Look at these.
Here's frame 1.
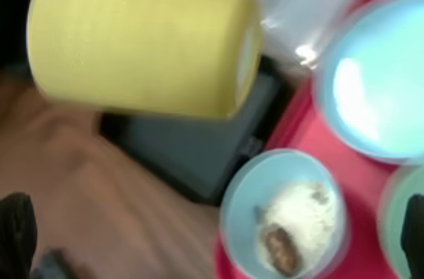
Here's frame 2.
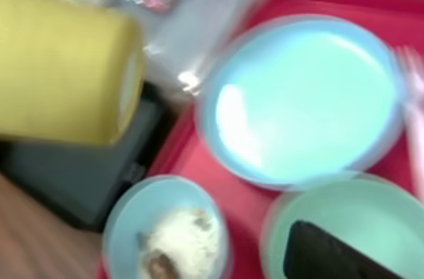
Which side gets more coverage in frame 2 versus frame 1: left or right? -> Right
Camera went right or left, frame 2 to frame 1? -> Left
